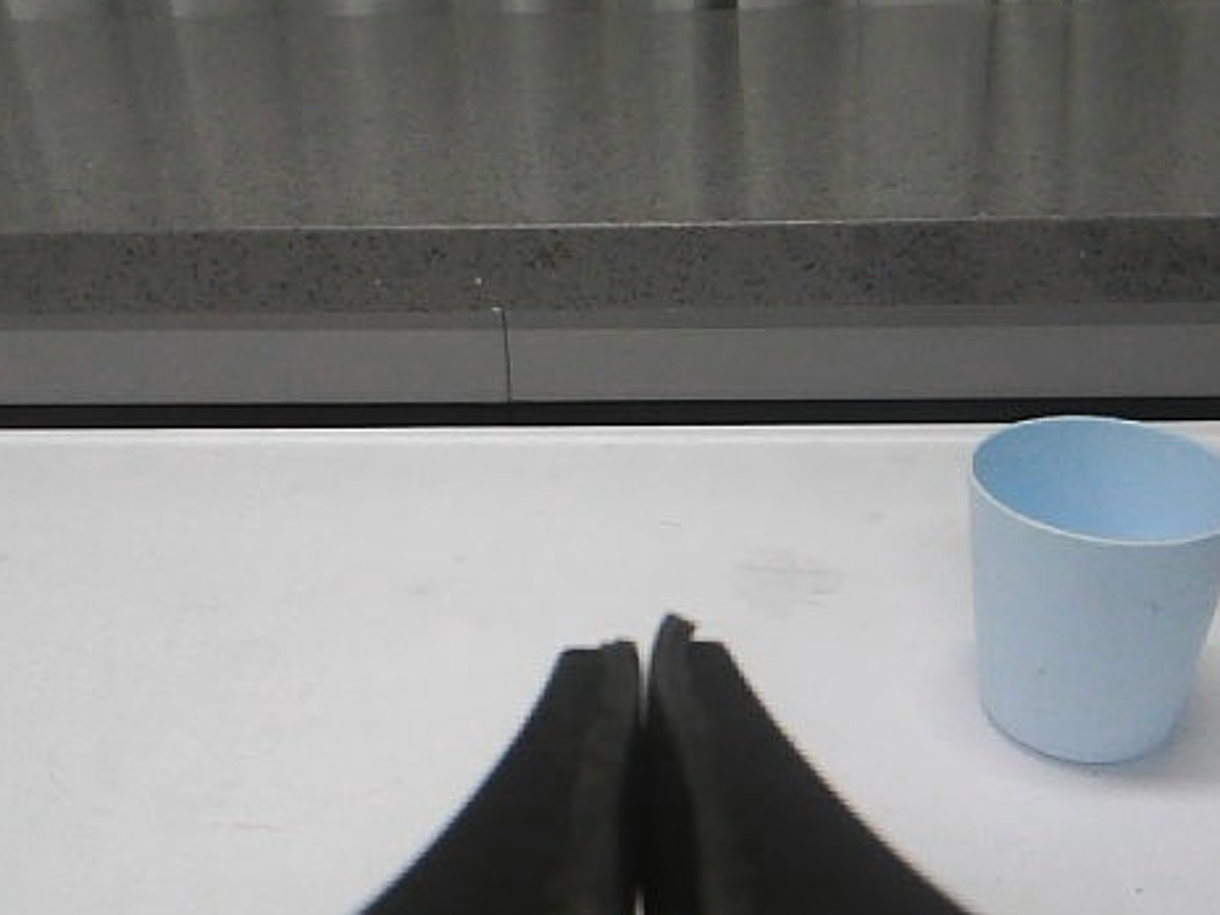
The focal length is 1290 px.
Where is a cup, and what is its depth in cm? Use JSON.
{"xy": [1105, 582], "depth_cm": 34.4}
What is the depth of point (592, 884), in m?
0.079
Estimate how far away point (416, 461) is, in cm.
56.4
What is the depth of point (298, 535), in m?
0.510
